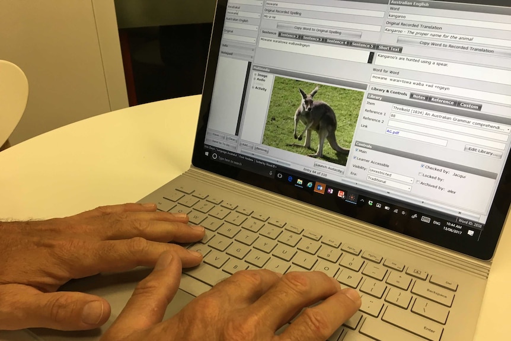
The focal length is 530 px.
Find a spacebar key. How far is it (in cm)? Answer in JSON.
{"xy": [206, 274], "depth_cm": 44.2}
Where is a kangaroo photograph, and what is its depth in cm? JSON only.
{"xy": [312, 118], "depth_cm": 50.8}
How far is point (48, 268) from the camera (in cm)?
43.0
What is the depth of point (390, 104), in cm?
46.7
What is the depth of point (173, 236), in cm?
46.8
